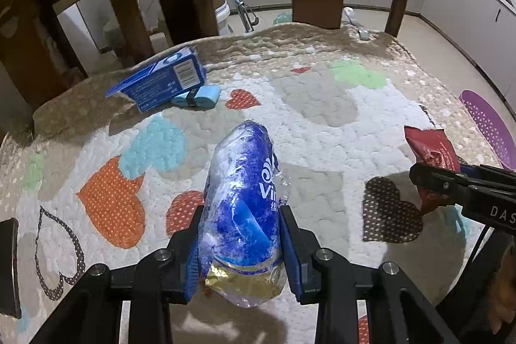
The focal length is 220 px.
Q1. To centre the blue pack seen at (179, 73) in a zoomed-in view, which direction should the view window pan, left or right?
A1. left

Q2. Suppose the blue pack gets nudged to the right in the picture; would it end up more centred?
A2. yes

